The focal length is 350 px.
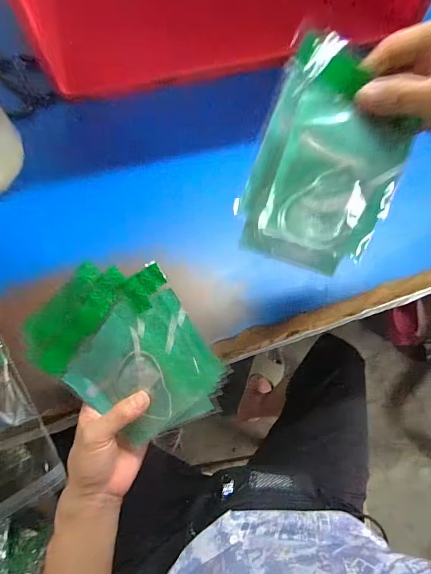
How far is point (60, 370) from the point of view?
1.094ft

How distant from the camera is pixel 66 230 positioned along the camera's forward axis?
581mm

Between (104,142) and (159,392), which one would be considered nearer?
(159,392)

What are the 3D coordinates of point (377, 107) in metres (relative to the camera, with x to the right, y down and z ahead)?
(0.125, -0.130, 0.304)

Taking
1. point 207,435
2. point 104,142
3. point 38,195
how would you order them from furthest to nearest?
1. point 207,435
2. point 104,142
3. point 38,195

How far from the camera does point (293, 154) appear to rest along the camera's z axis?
31.1 cm

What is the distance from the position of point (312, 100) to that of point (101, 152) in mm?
406

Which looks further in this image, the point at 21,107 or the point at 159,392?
the point at 21,107

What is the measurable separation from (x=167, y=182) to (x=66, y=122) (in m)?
0.168

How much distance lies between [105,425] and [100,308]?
106 mm

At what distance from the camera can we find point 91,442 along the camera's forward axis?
293 millimetres

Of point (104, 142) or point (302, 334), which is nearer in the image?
point (302, 334)

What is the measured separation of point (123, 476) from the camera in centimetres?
31.8

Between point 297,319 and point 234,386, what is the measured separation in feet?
2.299

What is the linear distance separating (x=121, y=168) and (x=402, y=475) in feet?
3.555

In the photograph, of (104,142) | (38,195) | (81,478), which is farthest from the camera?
(104,142)

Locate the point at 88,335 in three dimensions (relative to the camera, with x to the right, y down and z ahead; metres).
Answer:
(-0.116, 0.049, 0.318)

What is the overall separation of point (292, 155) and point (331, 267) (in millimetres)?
106

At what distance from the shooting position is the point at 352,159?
1.031 feet

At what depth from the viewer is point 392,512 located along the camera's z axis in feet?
2.941

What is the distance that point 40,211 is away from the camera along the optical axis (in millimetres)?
553

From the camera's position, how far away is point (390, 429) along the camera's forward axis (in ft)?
3.275

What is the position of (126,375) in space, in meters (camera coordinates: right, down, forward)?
(-0.084, 0.088, 0.322)
